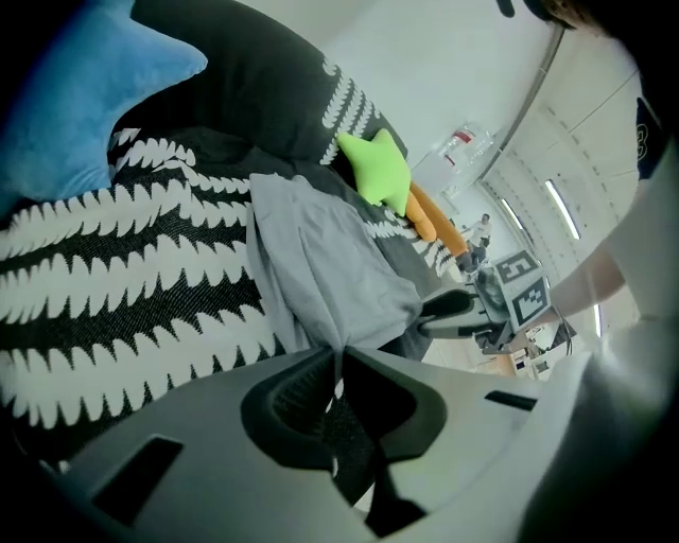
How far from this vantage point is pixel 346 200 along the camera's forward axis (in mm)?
375

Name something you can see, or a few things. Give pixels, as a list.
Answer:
- shorts (329, 264)

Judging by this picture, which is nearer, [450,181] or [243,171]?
[243,171]

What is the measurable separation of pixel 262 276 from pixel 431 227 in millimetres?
727

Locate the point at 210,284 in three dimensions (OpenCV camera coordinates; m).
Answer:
(-0.099, 0.013, 0.103)

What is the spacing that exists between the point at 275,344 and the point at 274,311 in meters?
0.028

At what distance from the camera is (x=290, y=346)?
0.121 m

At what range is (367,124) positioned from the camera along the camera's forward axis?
42.2 centimetres

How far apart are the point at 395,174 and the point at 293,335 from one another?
0.565m

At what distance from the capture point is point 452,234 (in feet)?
2.561

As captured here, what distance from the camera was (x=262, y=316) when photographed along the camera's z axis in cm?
12.6

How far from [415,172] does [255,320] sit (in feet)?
4.754

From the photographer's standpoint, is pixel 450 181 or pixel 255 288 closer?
pixel 255 288

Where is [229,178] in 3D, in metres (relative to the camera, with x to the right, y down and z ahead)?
(-0.159, -0.131, 0.189)

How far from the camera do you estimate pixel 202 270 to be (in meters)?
0.103

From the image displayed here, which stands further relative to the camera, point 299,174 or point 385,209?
point 385,209

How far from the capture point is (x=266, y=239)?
140mm

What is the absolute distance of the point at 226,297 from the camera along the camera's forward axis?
0.108 metres
